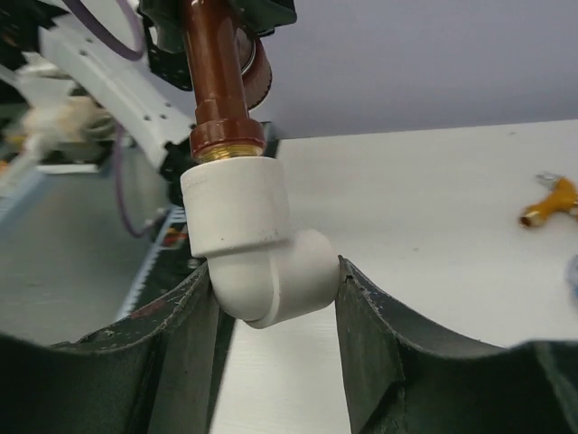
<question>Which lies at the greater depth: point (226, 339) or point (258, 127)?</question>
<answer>point (226, 339)</answer>
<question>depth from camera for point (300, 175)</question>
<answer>61.3 cm</answer>
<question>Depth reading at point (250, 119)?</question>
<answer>12.4 cm</answer>
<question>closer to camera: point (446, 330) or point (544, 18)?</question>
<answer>point (446, 330)</answer>
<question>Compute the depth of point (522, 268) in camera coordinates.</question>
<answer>41.2 cm</answer>
